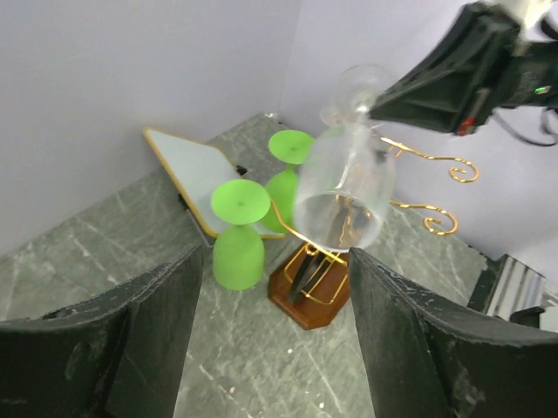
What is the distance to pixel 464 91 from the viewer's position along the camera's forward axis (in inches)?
11.98

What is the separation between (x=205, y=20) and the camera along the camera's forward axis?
63.2cm

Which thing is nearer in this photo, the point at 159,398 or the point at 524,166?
the point at 159,398

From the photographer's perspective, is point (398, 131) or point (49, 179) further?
point (398, 131)

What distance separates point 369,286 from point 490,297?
2.476ft

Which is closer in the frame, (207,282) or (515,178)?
(207,282)

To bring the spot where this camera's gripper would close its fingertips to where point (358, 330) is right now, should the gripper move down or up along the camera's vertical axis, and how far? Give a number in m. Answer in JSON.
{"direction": "down", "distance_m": 0.026}

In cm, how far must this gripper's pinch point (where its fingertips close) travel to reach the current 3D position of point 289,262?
54.1

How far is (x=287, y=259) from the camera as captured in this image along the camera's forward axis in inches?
27.13

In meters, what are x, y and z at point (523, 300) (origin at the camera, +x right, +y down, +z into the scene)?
(0.531, 0.194, 0.729)

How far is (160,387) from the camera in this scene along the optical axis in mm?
97

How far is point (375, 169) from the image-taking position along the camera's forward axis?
22.7 cm

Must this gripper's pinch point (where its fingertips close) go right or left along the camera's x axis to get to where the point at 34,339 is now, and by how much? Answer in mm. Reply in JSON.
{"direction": "left", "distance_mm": 36}

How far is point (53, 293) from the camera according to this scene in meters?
0.565

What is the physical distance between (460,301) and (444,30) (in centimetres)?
54.0

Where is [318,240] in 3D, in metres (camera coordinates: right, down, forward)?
(0.028, 0.020, 0.233)

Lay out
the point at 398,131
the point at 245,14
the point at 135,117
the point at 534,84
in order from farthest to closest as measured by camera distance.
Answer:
the point at 398,131
the point at 245,14
the point at 135,117
the point at 534,84

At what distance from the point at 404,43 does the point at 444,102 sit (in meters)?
0.472

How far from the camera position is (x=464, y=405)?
0.198 ft

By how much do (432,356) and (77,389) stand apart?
0.067 metres

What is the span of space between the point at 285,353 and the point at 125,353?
541mm

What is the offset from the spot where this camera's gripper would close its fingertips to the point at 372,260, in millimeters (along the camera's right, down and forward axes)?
(33, -1, -26)

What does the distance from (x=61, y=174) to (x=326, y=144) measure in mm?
541

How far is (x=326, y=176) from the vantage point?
21.5cm

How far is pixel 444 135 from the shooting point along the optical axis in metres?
0.749

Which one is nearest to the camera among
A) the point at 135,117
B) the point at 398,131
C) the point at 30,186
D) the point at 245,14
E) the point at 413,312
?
the point at 413,312

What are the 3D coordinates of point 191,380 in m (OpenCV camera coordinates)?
(-0.133, 0.260, 0.521)
